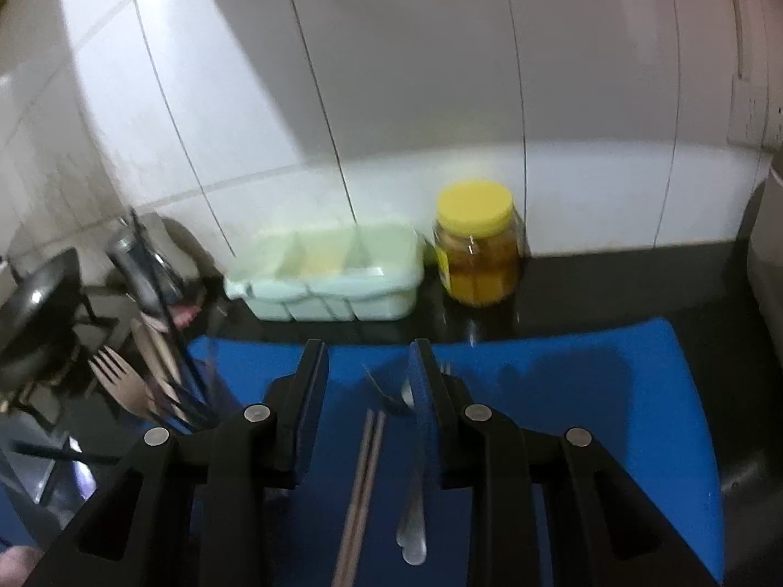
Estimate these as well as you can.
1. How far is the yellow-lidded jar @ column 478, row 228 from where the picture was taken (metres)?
0.285
